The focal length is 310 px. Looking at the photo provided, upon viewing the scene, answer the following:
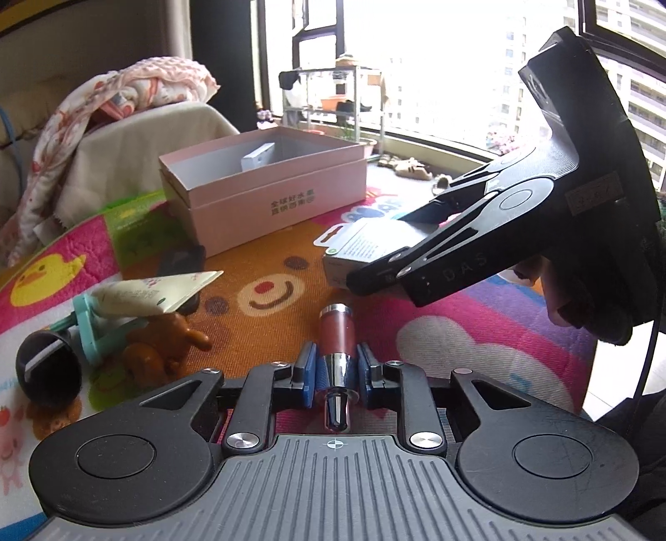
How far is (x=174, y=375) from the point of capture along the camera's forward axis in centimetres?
16.8

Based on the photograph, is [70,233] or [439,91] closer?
[70,233]

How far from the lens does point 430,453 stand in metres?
0.057

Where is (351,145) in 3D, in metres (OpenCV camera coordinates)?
(0.020, -0.139, 0.318)

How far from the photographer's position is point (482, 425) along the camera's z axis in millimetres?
61

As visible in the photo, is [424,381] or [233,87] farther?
[233,87]

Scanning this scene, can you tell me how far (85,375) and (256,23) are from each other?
13.339 feet

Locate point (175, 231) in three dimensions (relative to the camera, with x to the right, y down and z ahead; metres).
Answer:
(-0.179, -0.049, 0.319)

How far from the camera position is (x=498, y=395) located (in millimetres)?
74

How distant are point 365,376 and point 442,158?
7.180 ft

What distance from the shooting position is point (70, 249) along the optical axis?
0.989 feet

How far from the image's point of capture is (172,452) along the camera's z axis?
0.169 feet

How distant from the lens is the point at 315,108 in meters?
2.333

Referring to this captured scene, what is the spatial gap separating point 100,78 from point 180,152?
0.344 metres

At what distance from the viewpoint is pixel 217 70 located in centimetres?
84.5

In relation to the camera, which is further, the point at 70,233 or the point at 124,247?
the point at 70,233

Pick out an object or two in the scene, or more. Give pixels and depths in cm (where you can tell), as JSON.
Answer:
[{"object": "cream tube", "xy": [141, 297], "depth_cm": 15.3}, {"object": "cable box", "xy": [358, 245]}, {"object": "black cone-shaped cup", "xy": [48, 371]}, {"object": "teal clip", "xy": [90, 328], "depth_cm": 16.9}, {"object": "red lip-gloss tube", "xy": [336, 333], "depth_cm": 13.7}]

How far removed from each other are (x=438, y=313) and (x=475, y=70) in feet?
7.927
